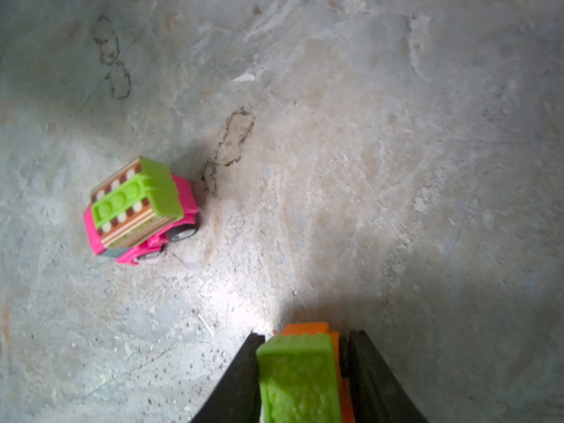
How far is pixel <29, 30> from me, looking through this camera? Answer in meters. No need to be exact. 0.17
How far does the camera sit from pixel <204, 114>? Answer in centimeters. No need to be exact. 13
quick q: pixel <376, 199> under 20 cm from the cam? Yes.
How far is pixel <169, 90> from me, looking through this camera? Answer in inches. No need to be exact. 5
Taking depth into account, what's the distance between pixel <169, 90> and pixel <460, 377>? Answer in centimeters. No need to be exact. 18
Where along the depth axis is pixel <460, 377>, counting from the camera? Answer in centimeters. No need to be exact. 8
